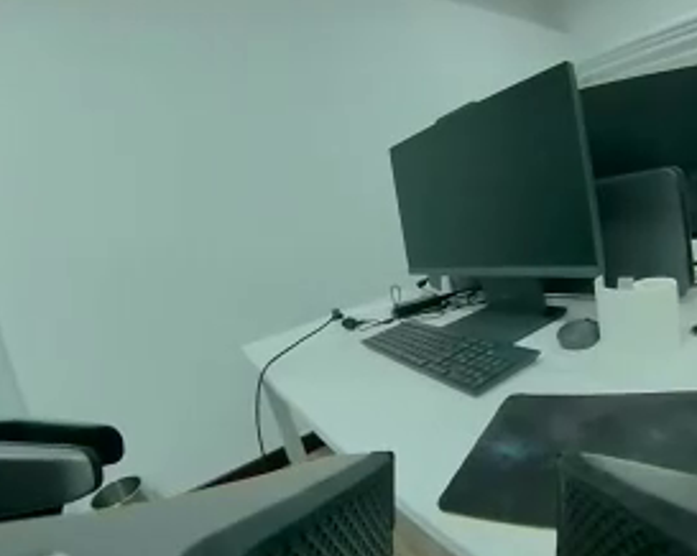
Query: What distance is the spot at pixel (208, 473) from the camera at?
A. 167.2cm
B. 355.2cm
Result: A. 167.2cm
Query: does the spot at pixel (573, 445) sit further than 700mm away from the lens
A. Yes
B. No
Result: B. No
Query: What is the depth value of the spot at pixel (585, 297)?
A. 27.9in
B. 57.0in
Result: A. 27.9in
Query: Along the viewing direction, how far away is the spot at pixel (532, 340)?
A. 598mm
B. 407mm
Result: A. 598mm
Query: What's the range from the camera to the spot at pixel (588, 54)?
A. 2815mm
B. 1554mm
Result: A. 2815mm
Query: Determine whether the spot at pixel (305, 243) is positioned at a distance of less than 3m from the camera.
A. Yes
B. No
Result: A. Yes
